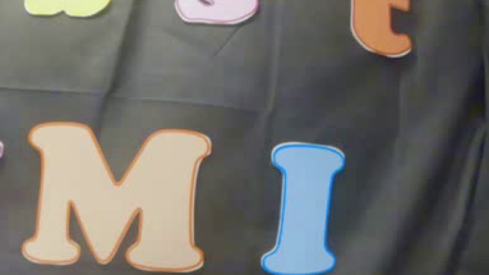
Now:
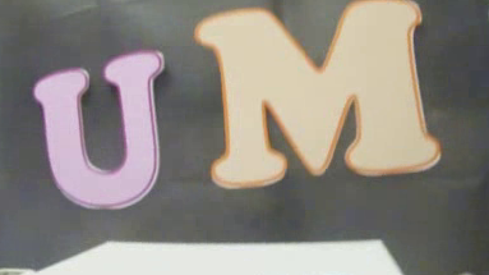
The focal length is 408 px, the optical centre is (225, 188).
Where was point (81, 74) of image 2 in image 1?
out of view
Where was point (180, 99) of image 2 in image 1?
[9, 183]
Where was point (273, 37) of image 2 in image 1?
[87, 150]
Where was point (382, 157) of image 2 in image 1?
[154, 259]
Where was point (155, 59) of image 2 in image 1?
out of view
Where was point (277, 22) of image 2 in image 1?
[94, 138]
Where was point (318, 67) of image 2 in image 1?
[116, 181]
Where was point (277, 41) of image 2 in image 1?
[90, 154]
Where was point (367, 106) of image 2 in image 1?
[148, 218]
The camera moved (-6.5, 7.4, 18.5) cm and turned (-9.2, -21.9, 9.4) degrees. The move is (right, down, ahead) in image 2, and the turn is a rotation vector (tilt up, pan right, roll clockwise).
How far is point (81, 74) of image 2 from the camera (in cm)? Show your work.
Same point in image 1: out of view, so can't triangulate
Depth by eye: about 68.5 cm
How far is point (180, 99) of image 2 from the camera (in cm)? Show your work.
Same point in image 1: (9, 183)
Lens distortion: too large to triangulate
Depth by eye: about 65.5 cm
